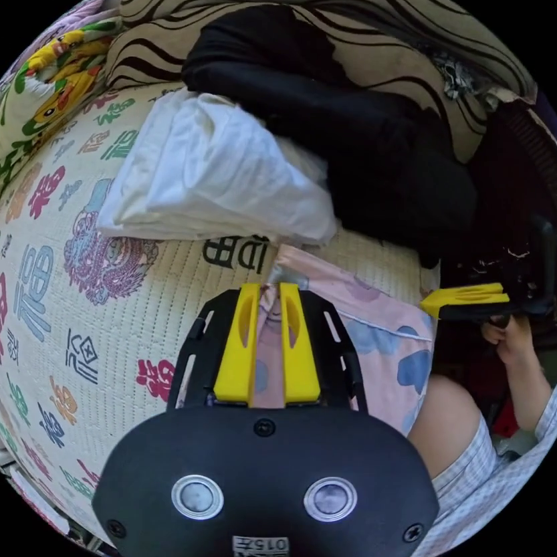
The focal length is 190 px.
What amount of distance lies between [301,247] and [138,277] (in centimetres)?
16.6

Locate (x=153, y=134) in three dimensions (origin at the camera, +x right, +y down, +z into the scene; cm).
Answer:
(-12.6, -14.8, 13.2)

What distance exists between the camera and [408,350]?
181 millimetres

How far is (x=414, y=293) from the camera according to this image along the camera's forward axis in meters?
0.20

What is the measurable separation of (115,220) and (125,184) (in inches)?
1.31

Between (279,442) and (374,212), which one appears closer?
(279,442)

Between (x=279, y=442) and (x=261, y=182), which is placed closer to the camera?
(x=279, y=442)

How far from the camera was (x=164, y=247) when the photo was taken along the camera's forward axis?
16.2cm

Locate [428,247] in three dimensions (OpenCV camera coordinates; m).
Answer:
(0.174, -0.037, 0.176)

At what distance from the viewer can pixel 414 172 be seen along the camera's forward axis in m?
0.13

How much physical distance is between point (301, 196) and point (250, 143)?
52 millimetres

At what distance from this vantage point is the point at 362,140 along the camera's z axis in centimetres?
10.4

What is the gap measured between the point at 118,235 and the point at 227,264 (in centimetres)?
11.8

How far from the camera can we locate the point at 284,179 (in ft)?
0.37

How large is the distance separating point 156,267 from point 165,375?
0.10m

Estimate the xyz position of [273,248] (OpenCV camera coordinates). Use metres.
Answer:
(-0.005, -0.030, 0.183)

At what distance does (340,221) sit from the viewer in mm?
200

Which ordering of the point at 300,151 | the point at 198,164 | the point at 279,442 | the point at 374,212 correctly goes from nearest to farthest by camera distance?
the point at 279,442 → the point at 198,164 → the point at 300,151 → the point at 374,212

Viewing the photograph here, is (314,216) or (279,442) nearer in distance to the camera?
(279,442)

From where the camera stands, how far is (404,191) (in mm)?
133

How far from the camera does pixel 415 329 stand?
7.28 inches

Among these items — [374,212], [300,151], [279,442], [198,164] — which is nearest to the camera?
[279,442]

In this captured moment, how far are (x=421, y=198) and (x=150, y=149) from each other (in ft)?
0.82
